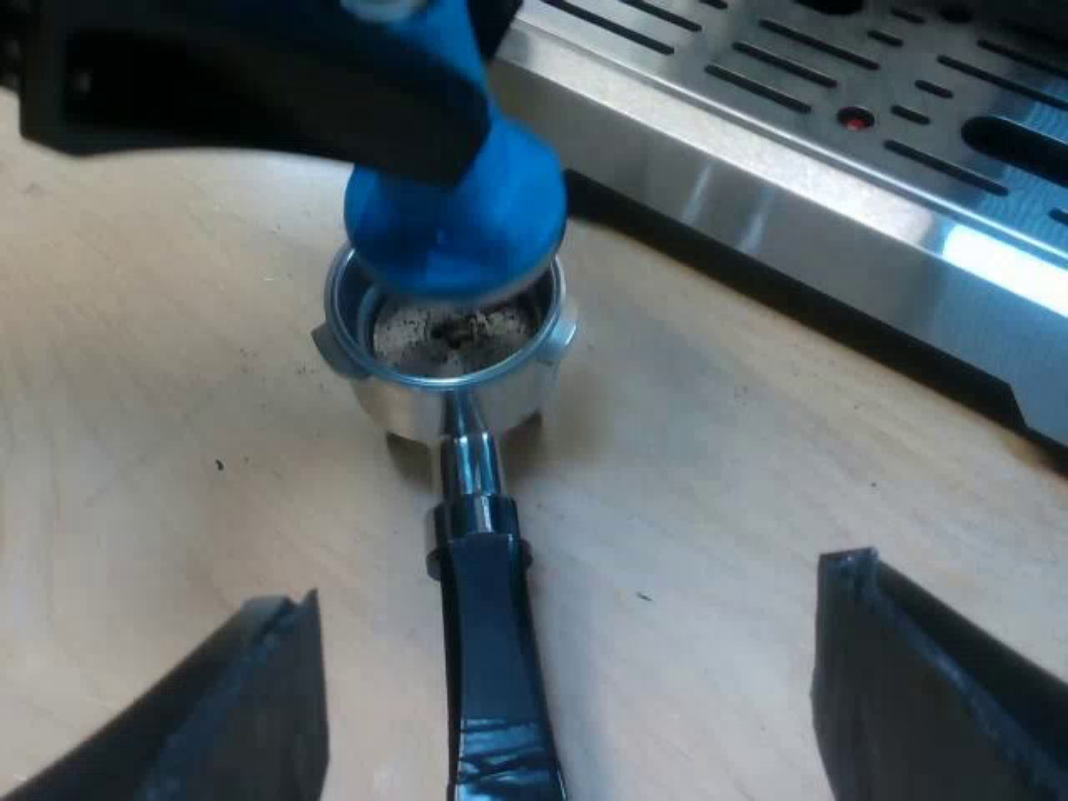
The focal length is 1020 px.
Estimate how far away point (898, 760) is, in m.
0.096
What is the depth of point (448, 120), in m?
0.179
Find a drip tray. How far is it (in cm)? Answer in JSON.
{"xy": [865, 146], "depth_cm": 29.5}
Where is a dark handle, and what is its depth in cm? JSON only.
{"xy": [503, 751], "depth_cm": 21.9}
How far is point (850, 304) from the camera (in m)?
0.299
